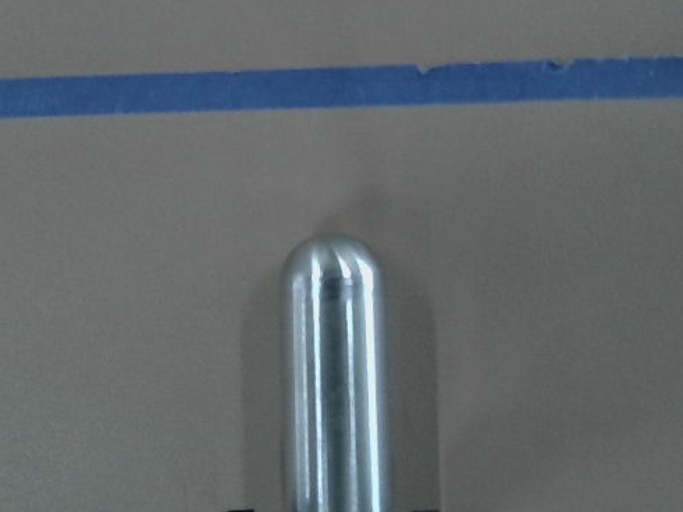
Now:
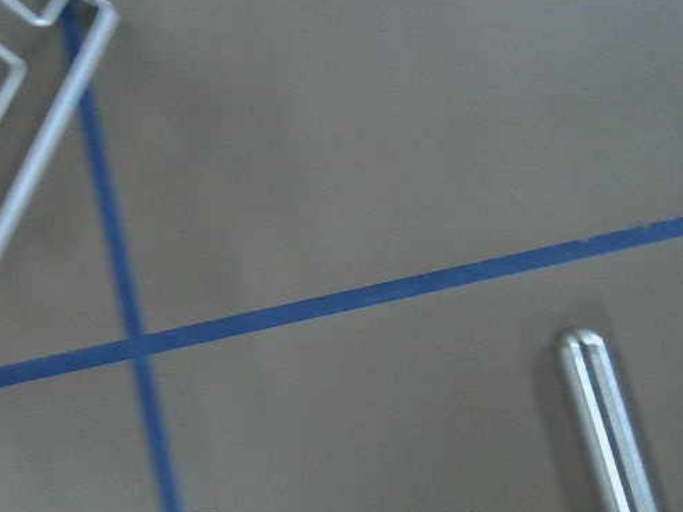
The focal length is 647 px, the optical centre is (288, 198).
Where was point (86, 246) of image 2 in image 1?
out of view
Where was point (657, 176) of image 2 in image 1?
out of view
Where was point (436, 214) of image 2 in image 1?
out of view
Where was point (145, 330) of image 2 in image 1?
out of view
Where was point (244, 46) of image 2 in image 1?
out of view
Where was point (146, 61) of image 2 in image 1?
out of view
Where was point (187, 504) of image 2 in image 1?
out of view
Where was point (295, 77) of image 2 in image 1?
out of view
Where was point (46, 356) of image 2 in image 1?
out of view
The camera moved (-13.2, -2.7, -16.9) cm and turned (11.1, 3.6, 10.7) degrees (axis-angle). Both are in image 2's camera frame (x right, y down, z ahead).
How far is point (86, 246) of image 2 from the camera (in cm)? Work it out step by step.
Match in image 1: out of view, so can't triangulate
Depth ≈ 33.4 cm
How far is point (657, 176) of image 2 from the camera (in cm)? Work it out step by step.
Match in image 1: out of view, so can't triangulate
Depth ≈ 33.8 cm
